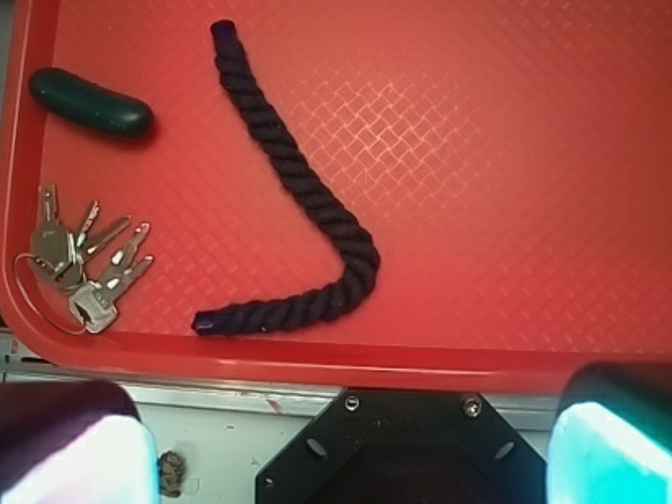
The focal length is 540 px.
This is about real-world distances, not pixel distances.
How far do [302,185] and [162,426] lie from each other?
15.1cm

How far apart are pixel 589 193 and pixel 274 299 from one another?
0.596ft

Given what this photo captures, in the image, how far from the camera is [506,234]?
29.3cm

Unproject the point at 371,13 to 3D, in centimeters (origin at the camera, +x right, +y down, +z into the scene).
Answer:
(2.0, -13.6, 29.9)

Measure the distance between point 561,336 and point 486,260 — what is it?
0.057 meters

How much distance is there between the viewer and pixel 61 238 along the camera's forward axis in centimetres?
29.0

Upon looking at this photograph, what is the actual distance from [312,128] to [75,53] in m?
0.146

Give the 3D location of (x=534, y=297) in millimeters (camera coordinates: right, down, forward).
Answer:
(107, 25, 291)

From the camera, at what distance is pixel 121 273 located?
0.954ft

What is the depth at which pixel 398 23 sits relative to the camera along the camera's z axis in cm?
29.8

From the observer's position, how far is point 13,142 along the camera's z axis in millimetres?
283

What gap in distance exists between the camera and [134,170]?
0.297 m

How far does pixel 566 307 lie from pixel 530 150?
8.8cm

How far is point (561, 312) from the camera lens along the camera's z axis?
0.290 metres

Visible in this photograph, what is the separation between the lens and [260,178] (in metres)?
0.297

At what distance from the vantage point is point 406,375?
10.82 inches

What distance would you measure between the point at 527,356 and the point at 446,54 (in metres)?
0.172

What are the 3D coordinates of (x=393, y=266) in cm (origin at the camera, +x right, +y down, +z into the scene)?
(3.1, 0.8, 29.2)
